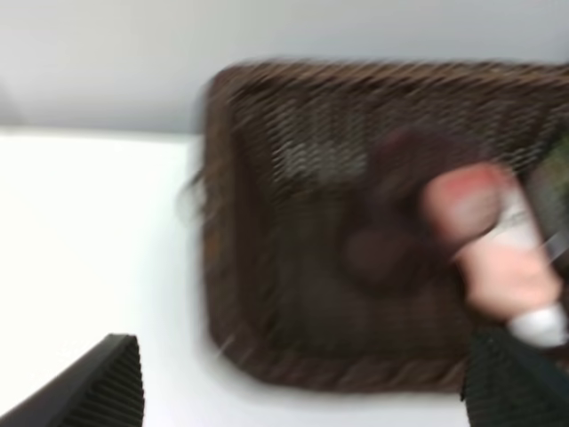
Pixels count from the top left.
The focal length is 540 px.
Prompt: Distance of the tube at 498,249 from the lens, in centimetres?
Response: 32.8 centimetres.

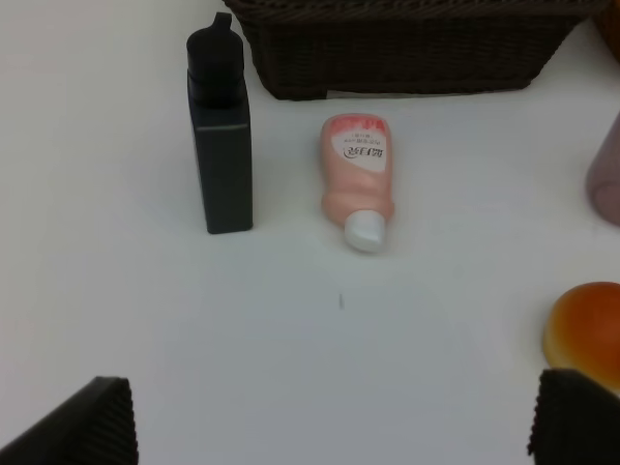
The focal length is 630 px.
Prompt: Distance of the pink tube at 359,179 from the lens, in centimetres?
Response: 44.5 centimetres.

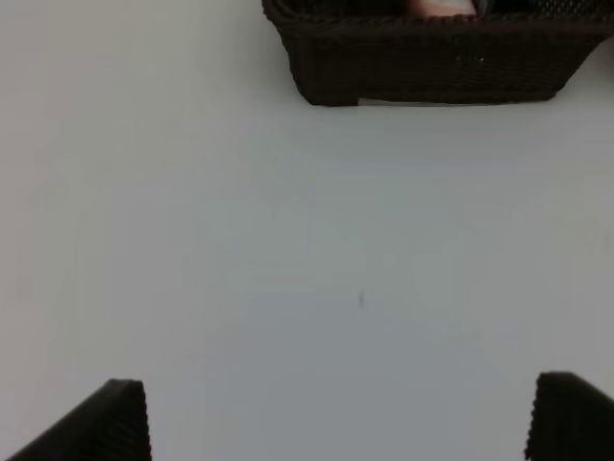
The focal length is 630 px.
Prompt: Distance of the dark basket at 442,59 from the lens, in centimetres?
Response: 52.4 centimetres.

